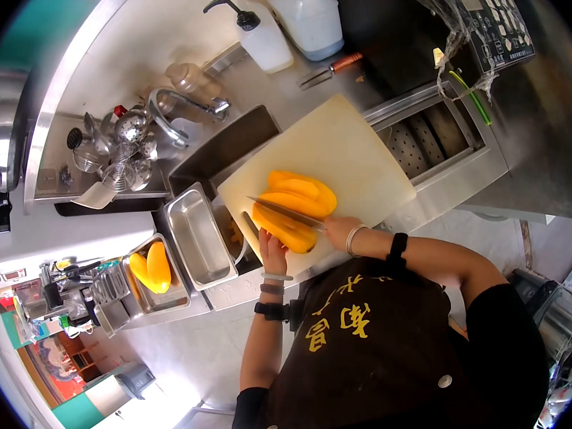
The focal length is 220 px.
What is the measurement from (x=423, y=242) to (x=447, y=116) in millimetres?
459

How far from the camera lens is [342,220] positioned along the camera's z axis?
41.2cm

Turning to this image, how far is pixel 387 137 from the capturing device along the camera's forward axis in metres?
0.643

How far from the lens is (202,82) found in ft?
1.924

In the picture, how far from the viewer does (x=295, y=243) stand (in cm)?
43.9

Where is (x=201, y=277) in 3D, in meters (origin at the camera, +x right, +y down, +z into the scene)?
(-0.242, 0.180, 0.577)

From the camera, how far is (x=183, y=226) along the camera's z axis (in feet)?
1.966

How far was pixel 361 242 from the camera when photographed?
1.230ft

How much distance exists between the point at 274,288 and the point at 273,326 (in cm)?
7.9

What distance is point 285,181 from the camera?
1.569 feet

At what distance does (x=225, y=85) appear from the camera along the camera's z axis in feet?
1.893

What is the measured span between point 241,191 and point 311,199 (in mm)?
188

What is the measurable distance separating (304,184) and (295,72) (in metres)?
0.330

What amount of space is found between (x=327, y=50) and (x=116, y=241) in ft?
4.102

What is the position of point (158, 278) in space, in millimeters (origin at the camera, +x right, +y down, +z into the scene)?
(-424, 212, 624)

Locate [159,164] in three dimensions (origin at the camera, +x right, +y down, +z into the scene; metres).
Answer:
(-0.420, -0.165, 0.628)

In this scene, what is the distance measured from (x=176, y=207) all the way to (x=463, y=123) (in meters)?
0.875

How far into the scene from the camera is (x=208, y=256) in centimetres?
61.8
